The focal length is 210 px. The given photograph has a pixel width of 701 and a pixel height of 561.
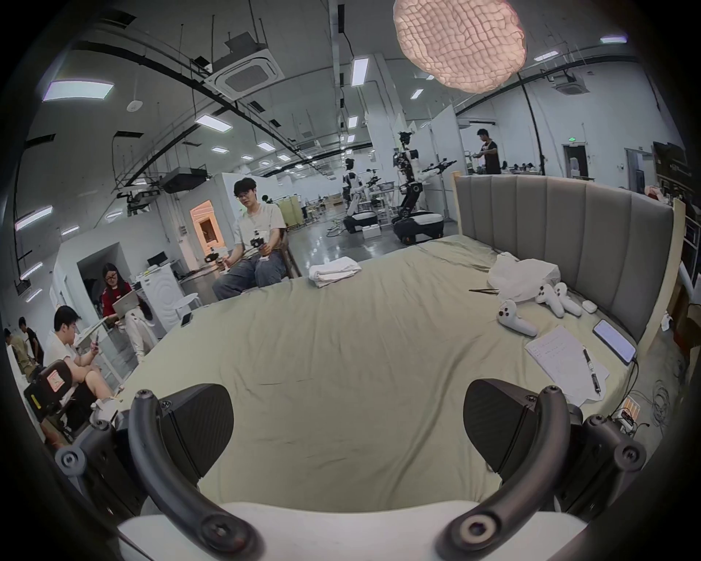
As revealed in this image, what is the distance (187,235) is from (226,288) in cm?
715.3

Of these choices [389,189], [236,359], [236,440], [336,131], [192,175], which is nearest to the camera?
[236,440]

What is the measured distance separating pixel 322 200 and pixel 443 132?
5.053 metres

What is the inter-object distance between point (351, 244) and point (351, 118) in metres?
5.258

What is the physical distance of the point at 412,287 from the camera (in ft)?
2.517

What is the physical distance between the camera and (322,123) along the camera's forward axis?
247.95 inches

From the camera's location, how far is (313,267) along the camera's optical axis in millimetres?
1094

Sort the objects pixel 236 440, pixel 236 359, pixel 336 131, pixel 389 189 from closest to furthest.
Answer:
pixel 236 440, pixel 236 359, pixel 389 189, pixel 336 131

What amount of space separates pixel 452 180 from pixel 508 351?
1050mm

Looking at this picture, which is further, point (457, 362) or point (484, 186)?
point (484, 186)

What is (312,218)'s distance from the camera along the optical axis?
6.718 meters

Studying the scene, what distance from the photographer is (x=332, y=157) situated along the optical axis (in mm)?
6650

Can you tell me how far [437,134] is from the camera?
254.6cm

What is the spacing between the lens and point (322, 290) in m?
0.960

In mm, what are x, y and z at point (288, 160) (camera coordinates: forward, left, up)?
(6760, 2328, 4518)

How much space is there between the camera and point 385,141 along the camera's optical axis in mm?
5048

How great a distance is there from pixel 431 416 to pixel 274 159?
335.28 inches

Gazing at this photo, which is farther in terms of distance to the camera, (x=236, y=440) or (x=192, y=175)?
(x=192, y=175)

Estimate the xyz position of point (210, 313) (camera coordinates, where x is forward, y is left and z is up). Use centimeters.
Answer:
(108.3, 86.5, -20.0)

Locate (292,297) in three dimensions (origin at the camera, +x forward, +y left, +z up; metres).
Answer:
(0.967, 0.277, -0.081)

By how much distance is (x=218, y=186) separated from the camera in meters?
5.584

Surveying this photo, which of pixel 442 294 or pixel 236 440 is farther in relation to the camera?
pixel 442 294

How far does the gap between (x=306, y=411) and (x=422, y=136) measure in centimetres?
423.0
